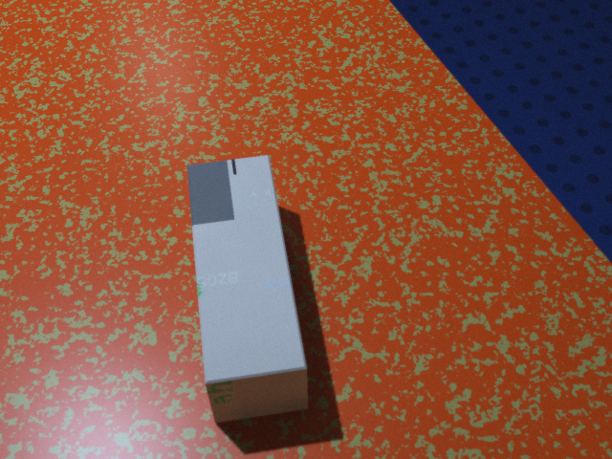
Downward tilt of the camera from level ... 52 deg
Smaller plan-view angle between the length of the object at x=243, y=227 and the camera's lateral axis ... 81 deg
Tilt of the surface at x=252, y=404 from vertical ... 0 deg
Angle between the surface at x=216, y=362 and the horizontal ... 0 deg
